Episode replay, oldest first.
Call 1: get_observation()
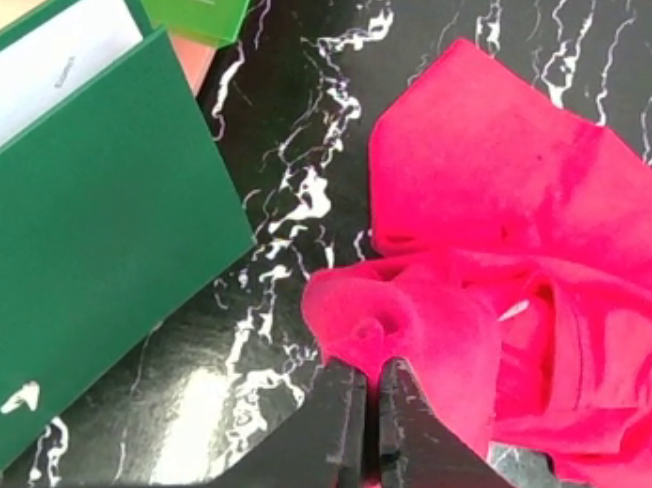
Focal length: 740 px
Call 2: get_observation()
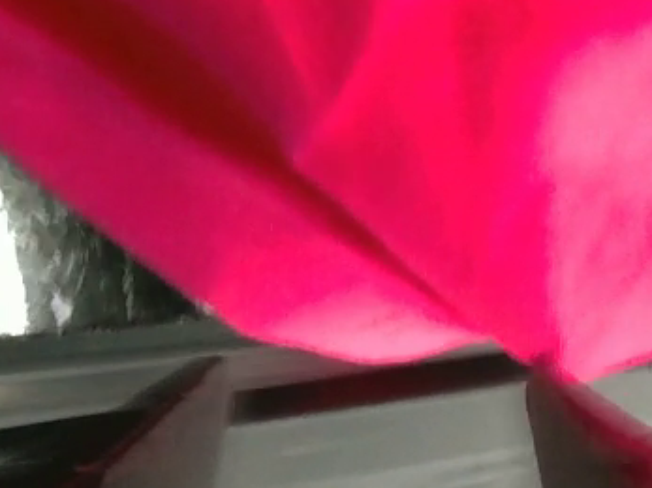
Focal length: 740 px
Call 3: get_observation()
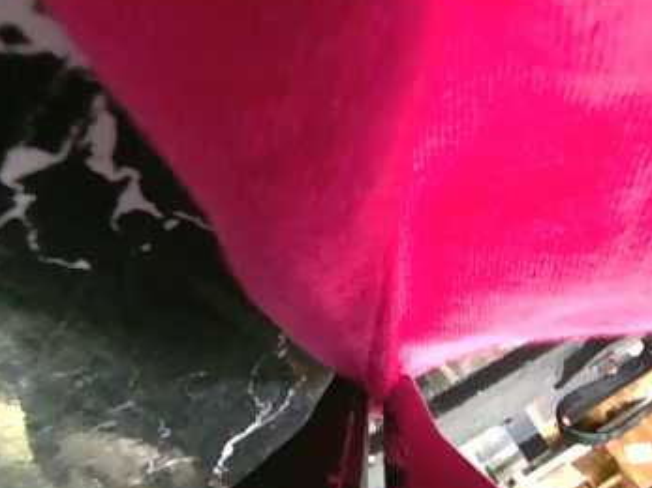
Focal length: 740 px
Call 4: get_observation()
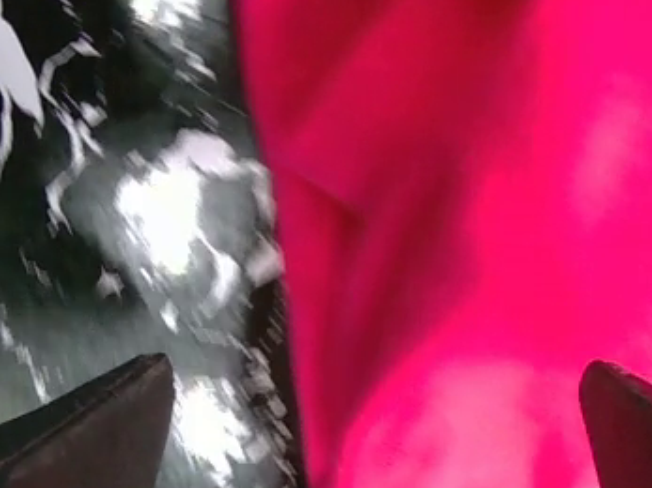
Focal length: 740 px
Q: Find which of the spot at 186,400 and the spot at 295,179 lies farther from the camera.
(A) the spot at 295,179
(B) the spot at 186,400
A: B
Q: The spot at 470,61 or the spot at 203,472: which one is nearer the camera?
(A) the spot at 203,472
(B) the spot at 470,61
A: B
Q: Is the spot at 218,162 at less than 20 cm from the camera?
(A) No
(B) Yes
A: B
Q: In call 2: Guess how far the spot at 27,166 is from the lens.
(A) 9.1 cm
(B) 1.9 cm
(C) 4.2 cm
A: A
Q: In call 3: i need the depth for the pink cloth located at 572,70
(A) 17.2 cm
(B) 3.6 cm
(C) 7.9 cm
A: C
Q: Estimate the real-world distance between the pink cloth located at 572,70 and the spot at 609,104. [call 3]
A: 0.9 cm
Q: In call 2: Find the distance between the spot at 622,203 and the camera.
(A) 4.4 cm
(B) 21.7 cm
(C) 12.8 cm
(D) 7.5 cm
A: C
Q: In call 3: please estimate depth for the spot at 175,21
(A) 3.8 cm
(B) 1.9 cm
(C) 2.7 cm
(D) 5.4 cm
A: D
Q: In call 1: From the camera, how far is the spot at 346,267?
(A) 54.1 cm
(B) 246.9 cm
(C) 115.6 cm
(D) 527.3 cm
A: A
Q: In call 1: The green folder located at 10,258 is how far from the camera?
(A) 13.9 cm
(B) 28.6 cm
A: B
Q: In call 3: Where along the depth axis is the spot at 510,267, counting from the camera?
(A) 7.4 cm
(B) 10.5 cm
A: B
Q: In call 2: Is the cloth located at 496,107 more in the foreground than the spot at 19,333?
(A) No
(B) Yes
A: B
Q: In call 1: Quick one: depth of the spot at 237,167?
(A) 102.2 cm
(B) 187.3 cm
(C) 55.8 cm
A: C
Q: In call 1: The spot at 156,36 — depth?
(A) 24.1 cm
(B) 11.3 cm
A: A
